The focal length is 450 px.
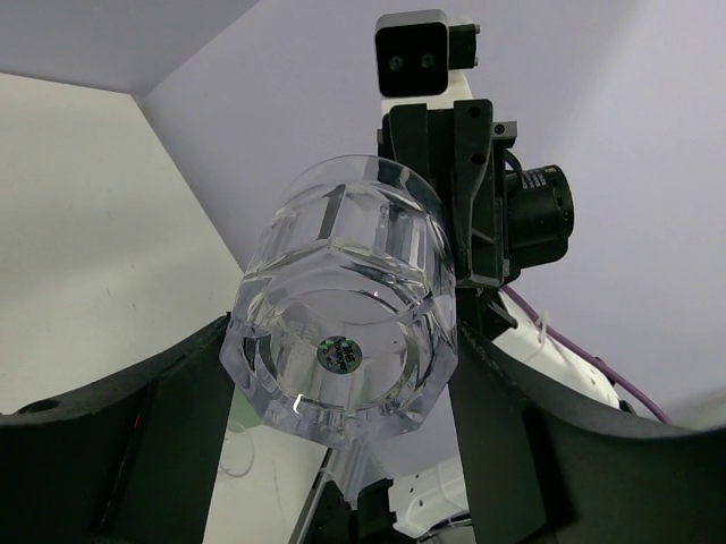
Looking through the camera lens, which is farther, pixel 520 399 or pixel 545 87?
pixel 545 87

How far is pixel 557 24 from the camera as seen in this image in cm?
66.2

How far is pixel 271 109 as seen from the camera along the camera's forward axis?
2.518 ft

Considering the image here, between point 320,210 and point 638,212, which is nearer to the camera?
point 320,210

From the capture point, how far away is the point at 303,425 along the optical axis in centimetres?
13.0

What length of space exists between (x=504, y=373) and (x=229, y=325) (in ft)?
0.241

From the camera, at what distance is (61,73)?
1.990 ft

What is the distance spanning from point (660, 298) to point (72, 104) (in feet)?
3.180

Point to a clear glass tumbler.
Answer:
(339, 329)

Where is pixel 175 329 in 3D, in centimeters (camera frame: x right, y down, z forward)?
(-25.0, 7.3, 59.4)

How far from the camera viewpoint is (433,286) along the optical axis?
0.130 metres

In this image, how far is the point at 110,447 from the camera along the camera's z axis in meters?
0.072

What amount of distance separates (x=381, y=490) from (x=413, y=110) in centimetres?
52.7

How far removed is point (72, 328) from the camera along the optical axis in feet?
1.521

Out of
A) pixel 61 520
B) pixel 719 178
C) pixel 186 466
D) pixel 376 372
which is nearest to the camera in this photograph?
pixel 61 520

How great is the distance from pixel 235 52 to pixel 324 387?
77.4cm

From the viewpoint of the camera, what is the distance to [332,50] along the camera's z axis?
0.725 meters

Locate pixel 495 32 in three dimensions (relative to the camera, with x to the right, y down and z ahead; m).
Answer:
(0.206, -0.374, 0.678)
